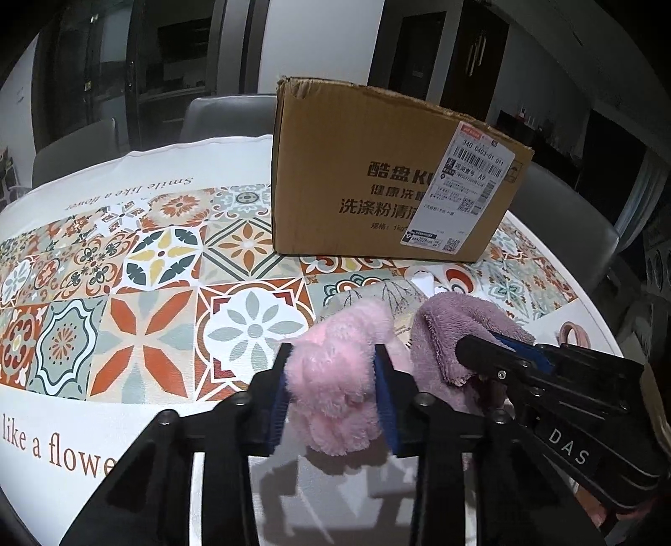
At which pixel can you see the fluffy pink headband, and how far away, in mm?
(336, 378), 89 mm

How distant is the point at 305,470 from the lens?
0.371 feet

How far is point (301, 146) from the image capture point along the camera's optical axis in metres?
0.155

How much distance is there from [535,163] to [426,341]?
0.615 metres

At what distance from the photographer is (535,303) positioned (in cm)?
24.3

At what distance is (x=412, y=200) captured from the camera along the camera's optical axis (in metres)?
0.198

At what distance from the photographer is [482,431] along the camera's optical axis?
0.061 metres

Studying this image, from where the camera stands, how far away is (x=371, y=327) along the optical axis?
119mm

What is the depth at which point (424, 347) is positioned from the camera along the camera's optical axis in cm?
15.1

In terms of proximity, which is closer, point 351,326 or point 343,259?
point 351,326

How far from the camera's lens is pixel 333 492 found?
10.6cm

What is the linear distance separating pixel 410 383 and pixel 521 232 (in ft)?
1.532

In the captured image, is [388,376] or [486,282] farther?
[486,282]

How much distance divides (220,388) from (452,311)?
0.151 m

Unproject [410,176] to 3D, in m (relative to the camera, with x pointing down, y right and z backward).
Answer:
(-0.084, 0.060, -0.181)

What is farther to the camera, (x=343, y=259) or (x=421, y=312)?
(x=343, y=259)

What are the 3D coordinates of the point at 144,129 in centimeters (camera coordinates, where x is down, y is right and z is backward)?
(-192.5, -233.1, -210.9)

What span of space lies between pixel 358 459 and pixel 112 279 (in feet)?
0.821
